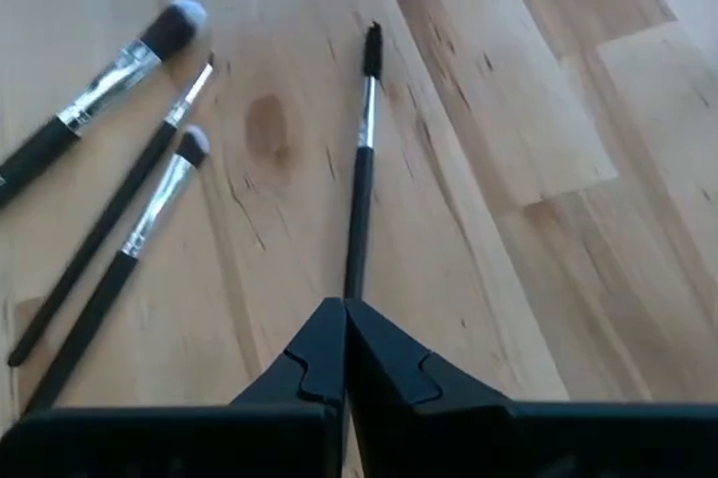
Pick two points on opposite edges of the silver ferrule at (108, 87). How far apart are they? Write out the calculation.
Real size ≈ 4.5 cm
Edges: (69, 127), (149, 48)
Apparent size = √((149 - 69)² + (127 - 48)²) = 112 px
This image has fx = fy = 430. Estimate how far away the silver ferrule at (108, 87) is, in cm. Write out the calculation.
Depth = focal length × real size / apparent size = 430 × 4.5 / 112 = 17.3 cm
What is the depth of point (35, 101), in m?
0.190
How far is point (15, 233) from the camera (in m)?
0.172
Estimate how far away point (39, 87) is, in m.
0.192
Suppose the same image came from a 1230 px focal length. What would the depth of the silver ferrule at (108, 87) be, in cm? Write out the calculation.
Depth = focal length × real size / apparent size = 1230 × 4.5 / 112 = 49.4 cm
